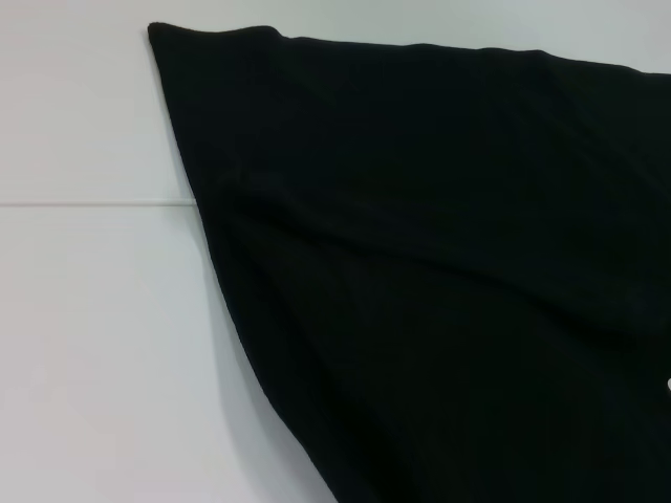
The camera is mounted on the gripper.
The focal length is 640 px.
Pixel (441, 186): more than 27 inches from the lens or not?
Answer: no
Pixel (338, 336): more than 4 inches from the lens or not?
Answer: yes
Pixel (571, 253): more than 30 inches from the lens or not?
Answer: no
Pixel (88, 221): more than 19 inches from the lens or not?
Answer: no
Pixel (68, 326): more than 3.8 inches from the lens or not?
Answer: yes
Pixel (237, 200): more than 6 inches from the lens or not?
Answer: yes
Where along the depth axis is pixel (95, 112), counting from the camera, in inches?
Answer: about 13.6 inches
